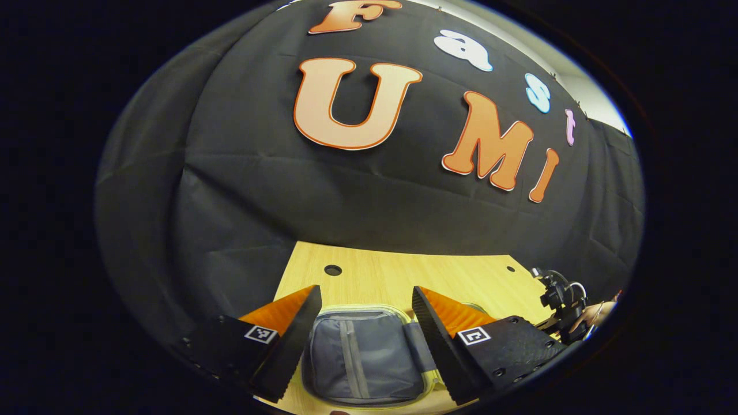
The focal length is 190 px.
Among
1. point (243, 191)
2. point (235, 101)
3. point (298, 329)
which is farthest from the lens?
point (243, 191)

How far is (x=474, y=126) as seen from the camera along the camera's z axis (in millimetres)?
437

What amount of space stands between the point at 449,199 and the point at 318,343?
0.594 m

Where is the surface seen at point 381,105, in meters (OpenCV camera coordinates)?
(0.035, -0.317, 0.416)

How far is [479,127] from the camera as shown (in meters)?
0.432

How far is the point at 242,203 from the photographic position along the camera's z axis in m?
0.531

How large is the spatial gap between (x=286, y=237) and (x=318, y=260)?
0.556ft

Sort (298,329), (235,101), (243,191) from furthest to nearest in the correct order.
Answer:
1. (243,191)
2. (235,101)
3. (298,329)

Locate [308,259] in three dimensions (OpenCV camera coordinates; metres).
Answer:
(-0.199, 0.183, 0.573)

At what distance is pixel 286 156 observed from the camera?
48.3 cm

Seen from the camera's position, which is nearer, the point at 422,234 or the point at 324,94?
the point at 324,94

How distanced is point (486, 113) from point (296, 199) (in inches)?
26.77

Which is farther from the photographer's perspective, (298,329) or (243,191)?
(243,191)

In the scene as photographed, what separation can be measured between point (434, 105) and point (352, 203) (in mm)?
432

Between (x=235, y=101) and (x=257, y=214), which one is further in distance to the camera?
(x=257, y=214)

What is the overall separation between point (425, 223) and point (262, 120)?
0.667 meters

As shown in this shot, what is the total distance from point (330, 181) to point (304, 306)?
0.467 m

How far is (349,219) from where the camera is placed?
61.9 centimetres

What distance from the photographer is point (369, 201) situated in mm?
586

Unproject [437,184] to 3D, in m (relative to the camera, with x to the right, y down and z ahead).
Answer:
(0.225, -0.096, 0.560)

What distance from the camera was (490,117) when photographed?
1.317 feet

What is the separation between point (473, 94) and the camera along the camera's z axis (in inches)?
15.05

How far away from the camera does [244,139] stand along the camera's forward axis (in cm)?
43.5
